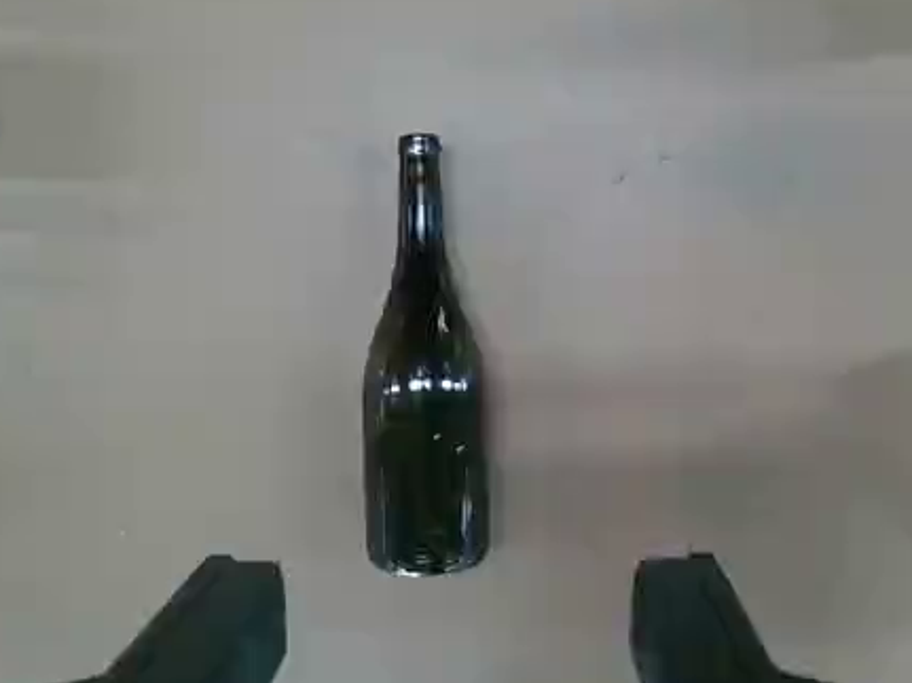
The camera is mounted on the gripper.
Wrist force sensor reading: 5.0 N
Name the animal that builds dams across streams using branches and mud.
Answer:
The beaver
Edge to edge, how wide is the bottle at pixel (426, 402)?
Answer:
~7.6 cm
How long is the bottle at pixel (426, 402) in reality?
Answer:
~29.6 cm
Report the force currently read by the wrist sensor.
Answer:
5.0 N
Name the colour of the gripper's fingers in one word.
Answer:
Black
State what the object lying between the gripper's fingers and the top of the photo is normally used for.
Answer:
It is normally used for holding and pouring drinks such as wine.
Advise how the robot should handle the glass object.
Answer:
Grip it gently and avoid dropping it.
